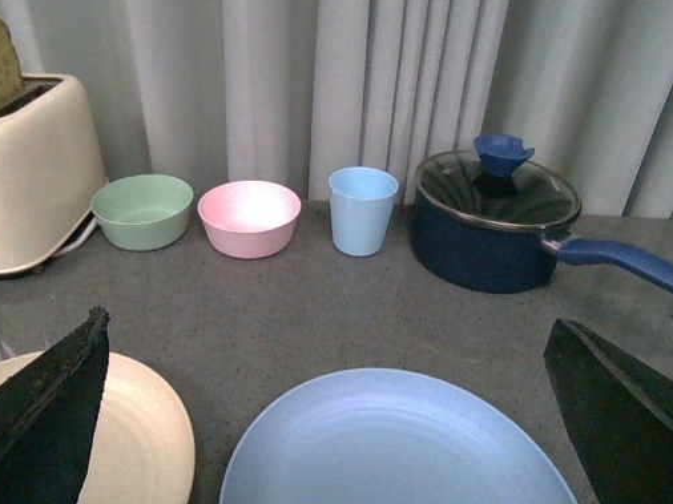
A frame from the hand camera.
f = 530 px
<question>Say the cream plate at pixel [140, 435] is blown rightward. Does it drift toward the middle or the edge of the image?</question>
<answer>The middle</answer>
<question>Would the NumPy slice img[:, :img.shape[1] // 2] include the part of the cream plate at pixel [140, 435]?</question>
<answer>Yes</answer>
